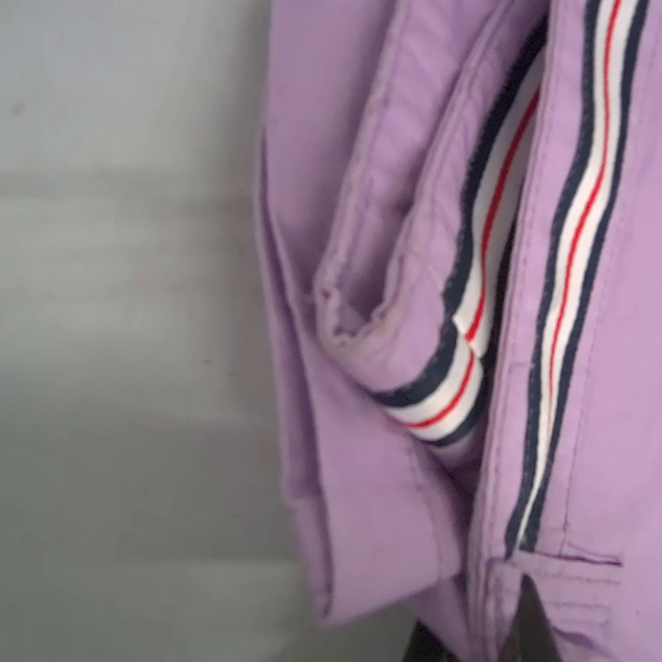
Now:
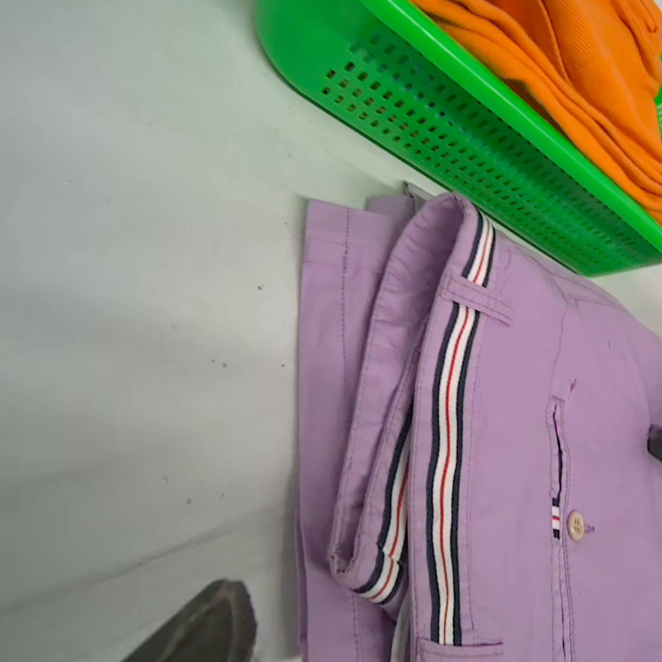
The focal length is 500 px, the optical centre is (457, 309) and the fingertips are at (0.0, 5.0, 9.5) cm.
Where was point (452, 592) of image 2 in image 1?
[549, 456]
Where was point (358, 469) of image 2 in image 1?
[405, 121]
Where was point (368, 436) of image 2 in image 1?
[430, 63]
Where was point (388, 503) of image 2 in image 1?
[468, 221]
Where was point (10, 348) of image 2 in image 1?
out of view
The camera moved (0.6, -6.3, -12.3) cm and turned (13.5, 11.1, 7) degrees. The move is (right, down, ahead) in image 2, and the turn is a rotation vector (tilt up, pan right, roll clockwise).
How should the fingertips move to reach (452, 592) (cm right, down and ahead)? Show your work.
In image 1: (549, 456)
Lens distortion: small
Corrected for the turn = (549, 456) rotated by (-13.5, -11.1, -7) degrees = (481, 584)
Disparity in x = 481 - 452 = 29 px
Pixels from centre = 481 - 457 = 24 px
Depth = (focal length * move right - pixels from centre * move ahead) / disparity = (500 * 0.6 - 24 * (-12.3)) / 29 = (300 - (-295.2)) / 29 = 595.2 / 29 = 20.5 cm
Right of the camera: about -0.2 cm
Down from the camera: about 10.9 cm
Offset = (right, down, depth) - fingertips = (-0.2, 10.9, 20.5) - (0.0, 5.0, 9.5) = (-0.2, 5.9, 11.0) cm
Would closing now pinch that exact spot? no
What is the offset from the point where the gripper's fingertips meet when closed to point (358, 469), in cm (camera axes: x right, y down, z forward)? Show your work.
In image 1: (405, 121)
Lens distortion: small, but non-square pixels can throw off triangulation
Depth: about 20.9 cm
Right of the camera: about -4.1 cm
Down from the camera: about 6.3 cm
Offset = (right, down, depth) - fingertips = (-4.1, 6.3, 20.9) - (0.0, 5.0, 9.5) = (-4.1, 1.3, 11.4) cm
Would closing now pinch that exact spot? no
